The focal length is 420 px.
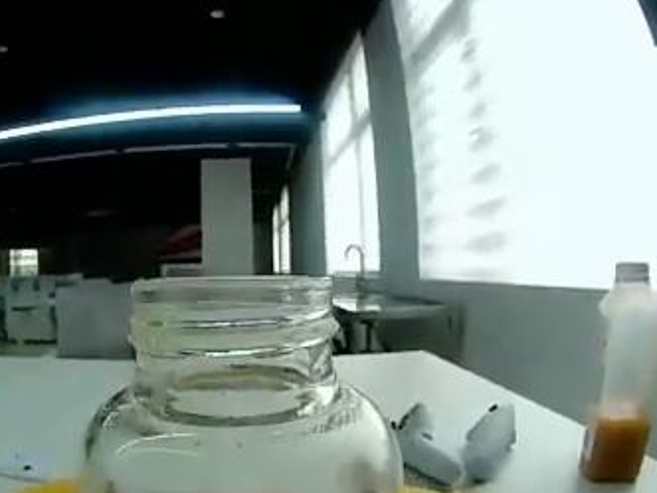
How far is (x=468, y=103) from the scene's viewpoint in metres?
1.688

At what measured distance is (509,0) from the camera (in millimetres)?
1260

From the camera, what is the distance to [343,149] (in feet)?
11.629

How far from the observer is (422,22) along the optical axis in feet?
6.571

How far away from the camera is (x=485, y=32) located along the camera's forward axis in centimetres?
145.8

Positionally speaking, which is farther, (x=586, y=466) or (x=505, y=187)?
(x=505, y=187)

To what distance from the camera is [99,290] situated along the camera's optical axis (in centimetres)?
240.1

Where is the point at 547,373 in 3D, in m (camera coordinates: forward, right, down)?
(1.182, 0.722, 0.379)

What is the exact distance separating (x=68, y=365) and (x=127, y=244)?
4146 mm

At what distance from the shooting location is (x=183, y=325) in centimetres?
7.0

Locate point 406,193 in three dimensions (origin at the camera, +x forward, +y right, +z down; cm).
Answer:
(236.8, 45.1, -30.6)

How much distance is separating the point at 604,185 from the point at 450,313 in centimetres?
100.6

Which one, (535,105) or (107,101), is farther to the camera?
(107,101)

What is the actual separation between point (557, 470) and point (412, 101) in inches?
85.21

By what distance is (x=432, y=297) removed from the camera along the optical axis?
2013 mm

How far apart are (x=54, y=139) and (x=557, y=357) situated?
198.61 inches

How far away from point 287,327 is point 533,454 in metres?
0.463

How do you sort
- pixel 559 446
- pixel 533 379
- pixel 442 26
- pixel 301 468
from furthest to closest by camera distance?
pixel 442 26 → pixel 533 379 → pixel 559 446 → pixel 301 468

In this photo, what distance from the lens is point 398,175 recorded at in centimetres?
246.4

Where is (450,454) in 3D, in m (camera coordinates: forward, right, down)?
(0.362, 0.126, 0.196)

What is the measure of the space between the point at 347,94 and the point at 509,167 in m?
2.295

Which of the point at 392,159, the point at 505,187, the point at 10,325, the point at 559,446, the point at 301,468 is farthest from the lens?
the point at 10,325

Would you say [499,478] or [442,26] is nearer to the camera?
[499,478]
